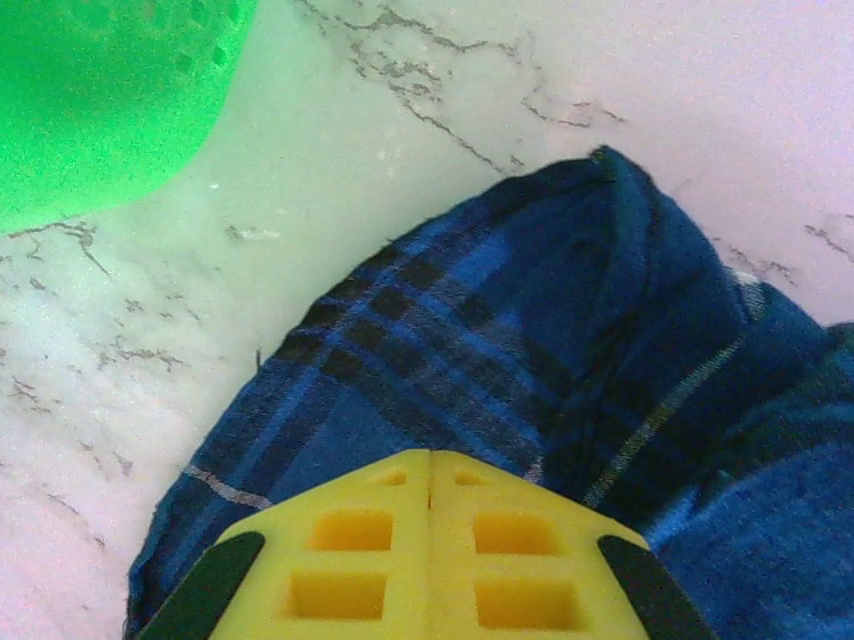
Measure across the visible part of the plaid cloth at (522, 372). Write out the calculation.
Actual size ~ 12.6 cm
Endpoints: (229, 410), (832, 333)
Size in pixels = sqrt((832 - 229)**2 + (410 - 333)**2) = 608 px
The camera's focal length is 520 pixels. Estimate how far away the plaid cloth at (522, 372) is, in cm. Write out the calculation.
Depth = focal length * actual size / size in pixels = 520 * 12.6 / 608 = 10.8 cm
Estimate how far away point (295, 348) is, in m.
0.114
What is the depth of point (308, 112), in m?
0.106
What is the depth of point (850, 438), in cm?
9.3
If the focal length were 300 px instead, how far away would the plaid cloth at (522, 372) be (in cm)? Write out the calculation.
Depth = focal length * actual size / size in pixels = 300 * 12.6 / 608 = 6.2 cm
